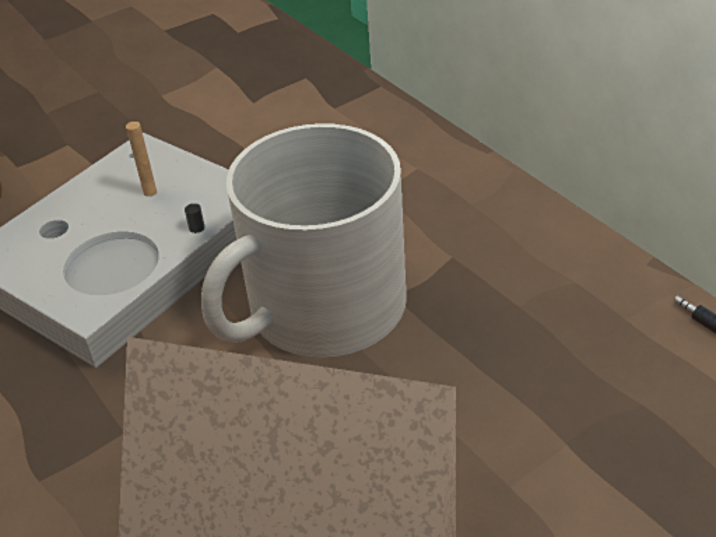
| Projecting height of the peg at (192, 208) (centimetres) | 1.5 centimetres |
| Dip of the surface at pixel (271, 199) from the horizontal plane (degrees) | 90 degrees |
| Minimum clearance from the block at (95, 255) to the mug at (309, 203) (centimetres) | 2.8 centimetres |
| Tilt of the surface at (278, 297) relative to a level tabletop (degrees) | 90 degrees |
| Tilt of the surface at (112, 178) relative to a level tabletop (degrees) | 0 degrees |
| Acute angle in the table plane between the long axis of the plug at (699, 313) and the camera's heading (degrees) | 35 degrees |
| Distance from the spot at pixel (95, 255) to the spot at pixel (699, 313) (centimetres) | 33.6 centimetres |
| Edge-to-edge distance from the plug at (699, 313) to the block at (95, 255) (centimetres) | 23.9 centimetres |
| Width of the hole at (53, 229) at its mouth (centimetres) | 1.7 centimetres |
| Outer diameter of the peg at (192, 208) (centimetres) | 0.9 centimetres |
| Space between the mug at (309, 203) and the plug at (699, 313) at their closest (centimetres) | 14.4 centimetres |
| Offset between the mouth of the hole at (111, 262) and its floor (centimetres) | 0.6 centimetres |
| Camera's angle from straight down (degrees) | 48 degrees |
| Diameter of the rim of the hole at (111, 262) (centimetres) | 5.4 centimetres |
